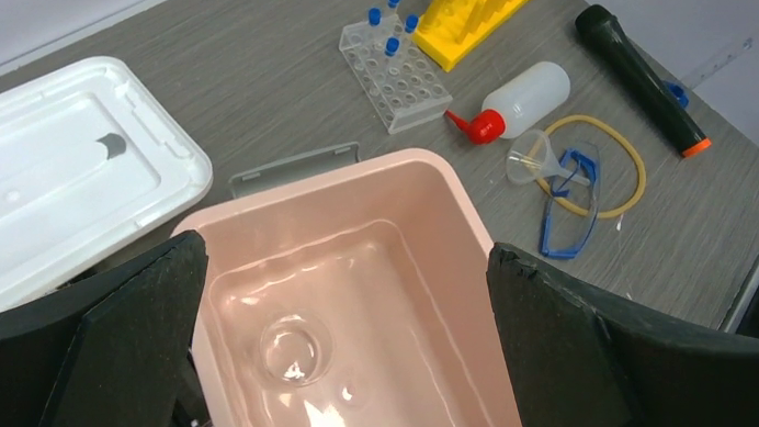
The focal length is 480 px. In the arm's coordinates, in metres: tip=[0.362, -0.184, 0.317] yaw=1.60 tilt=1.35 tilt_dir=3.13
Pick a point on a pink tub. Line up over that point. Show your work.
Pink tub: at (350, 359)
Spot straight below the gripper: (287, 368)
Gap right in the picture: about 0.055 m
Gap up in the picture: about 0.008 m
Picture right, in the arm's axes = (cos(yaw), sin(yaw)) = (cos(1.60), sin(1.60)) = (-0.029, 1.000)
Picture up, in the arm's axes = (-sin(yaw), cos(yaw)) = (-1.000, -0.029)
Move = gap right * picture right + gap up * picture up = 0.055 * (-0.029, 1.000) + 0.008 * (-1.000, -0.029) = (-0.010, 0.055) m
Goal = tip + move = (0.362, -0.184) + (-0.010, 0.055) = (0.352, -0.129) m
Distance to move = sqrt((-0.010)^2 + 0.055^2) = 0.056 m
Lined up before the move (within 0.02 m)? 0.056 >= 0.02, so no
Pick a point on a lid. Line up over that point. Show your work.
Lid: at (46, 173)
Spot straight below the gripper: (287, 368)
Gap right in the picture: about -0.225 m
Gap up in the picture: about 0.154 m
Picture right, in the arm's axes = (cos(yaw), sin(yaw)) = (cos(1.60), sin(1.60)) = (-0.029, 1.000)
Picture up, in the arm's axes = (-sin(yaw), cos(yaw)) = (-1.000, -0.029)
Move = gap right * picture right + gap up * picture up = -0.225 * (-0.029, 1.000) + 0.154 * (-1.000, -0.029) = (-0.147, -0.229) m
Goal = tip + move = (0.362, -0.184) + (-0.147, -0.229) = (0.215, -0.413) m
Distance to move = sqrt((-0.147)^2 + (-0.229)^2) = 0.272 m
Lined up before the move (within 0.02 m)? 0.272 >= 0.02, so no
